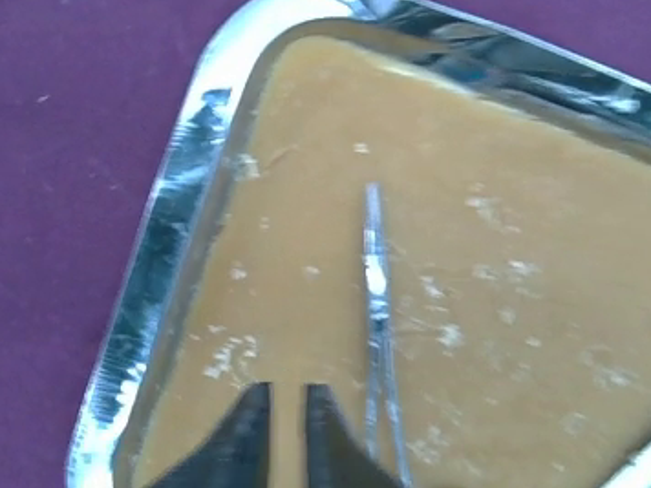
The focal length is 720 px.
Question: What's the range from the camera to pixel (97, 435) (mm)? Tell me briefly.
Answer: 206 mm from the camera.

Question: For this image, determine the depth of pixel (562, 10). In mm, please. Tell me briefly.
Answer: Close to 208 mm.

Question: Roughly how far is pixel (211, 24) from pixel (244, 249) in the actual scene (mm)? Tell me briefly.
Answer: My estimate is 65 mm.

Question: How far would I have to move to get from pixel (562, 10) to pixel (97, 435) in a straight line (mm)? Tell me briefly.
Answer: I'd say 183 mm.

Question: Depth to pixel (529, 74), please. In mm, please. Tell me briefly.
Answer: About 201 mm.

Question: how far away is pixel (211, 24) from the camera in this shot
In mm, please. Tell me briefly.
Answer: Pixel (211, 24) sits about 205 mm away.

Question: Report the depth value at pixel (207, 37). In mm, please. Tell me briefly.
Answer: Close to 206 mm.

